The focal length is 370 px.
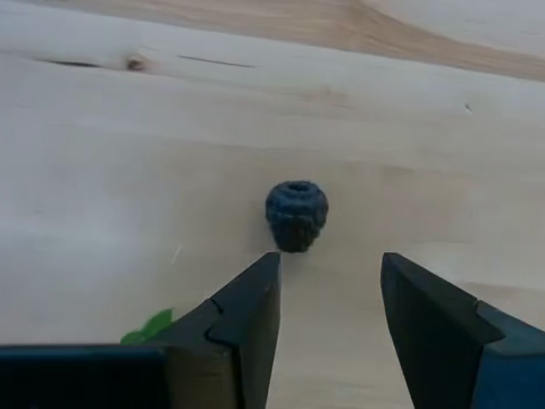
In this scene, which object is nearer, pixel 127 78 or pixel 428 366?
pixel 428 366

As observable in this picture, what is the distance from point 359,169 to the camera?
0.150 m

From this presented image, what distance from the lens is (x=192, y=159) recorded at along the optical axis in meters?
0.149

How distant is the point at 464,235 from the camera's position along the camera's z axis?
152 mm

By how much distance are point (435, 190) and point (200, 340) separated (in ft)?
0.413

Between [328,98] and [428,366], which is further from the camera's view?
[328,98]

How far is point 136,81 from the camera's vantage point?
0.149m

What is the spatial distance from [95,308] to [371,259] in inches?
4.39

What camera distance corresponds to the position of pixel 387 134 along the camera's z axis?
0.151 meters

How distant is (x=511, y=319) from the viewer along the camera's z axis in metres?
0.063

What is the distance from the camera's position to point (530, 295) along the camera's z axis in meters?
0.153

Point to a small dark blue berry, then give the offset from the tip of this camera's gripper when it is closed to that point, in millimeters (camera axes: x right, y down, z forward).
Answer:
(296, 214), offset (-11, -17, 21)

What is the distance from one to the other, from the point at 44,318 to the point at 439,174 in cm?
17.0

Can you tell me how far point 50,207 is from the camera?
0.148 metres

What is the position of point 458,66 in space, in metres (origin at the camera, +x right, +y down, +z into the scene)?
(0.080, -0.059, 0.151)

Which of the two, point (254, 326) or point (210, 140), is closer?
point (254, 326)

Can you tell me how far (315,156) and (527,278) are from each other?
110mm

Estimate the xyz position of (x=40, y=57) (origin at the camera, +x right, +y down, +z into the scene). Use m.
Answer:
(-0.088, -0.056, 0.148)
